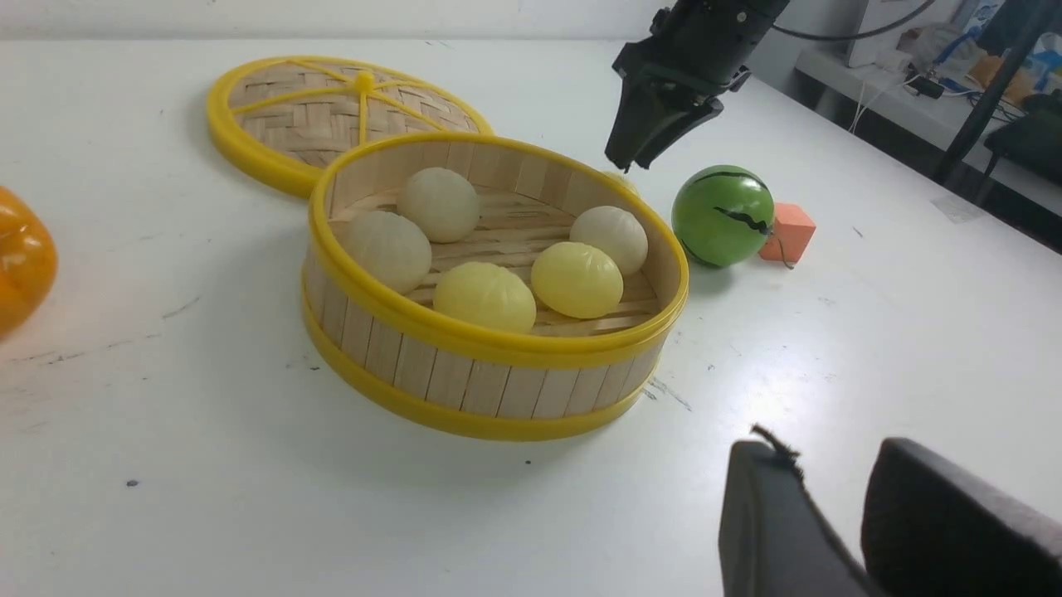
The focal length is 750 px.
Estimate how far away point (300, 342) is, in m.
0.407
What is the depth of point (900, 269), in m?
0.675
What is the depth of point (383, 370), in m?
0.374
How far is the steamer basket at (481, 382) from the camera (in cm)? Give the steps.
Physical size ≈ 19.1 cm
Opposite edges: (310, 243), (668, 332)
Apparent size = √((668 - 310)² + (332 - 243)²) = 369 px
Distance from the camera = focal length · physical size / apparent size = 750 · 19.1 / 369 = 38.8 cm
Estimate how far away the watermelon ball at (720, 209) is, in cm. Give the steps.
Physical size ≈ 7.3 cm
Opposite edges: (697, 174), (751, 256)
Apparent size = √((751 - 697)² + (256 - 174)²) = 98 px
Distance from the camera = focal length · physical size / apparent size = 750 · 7.3 / 98 = 55.9 cm
